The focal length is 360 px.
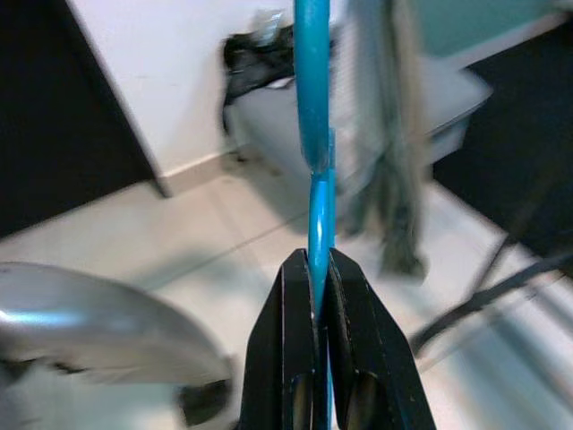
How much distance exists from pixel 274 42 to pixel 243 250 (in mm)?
597

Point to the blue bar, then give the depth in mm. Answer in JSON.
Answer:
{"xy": [312, 134], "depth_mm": 84}

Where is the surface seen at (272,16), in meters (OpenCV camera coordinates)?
(-0.044, -0.536, 1.017)

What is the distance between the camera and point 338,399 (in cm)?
7.0

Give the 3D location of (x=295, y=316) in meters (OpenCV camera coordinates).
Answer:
(0.002, 0.023, 0.074)

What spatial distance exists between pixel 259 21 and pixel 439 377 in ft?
3.366

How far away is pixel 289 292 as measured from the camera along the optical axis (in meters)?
0.080

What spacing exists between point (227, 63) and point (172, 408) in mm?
911

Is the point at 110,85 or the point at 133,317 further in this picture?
the point at 110,85

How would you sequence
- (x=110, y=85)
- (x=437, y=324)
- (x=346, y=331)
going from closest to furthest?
1. (x=346, y=331)
2. (x=437, y=324)
3. (x=110, y=85)

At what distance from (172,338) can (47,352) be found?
5.48 inches

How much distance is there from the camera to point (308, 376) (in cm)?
6.3

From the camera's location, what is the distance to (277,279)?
0.087 meters

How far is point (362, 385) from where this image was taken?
65mm

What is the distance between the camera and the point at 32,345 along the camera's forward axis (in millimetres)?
357

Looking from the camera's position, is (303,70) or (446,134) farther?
(446,134)

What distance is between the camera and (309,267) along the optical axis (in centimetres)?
9.0

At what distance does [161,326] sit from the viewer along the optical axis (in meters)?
0.450
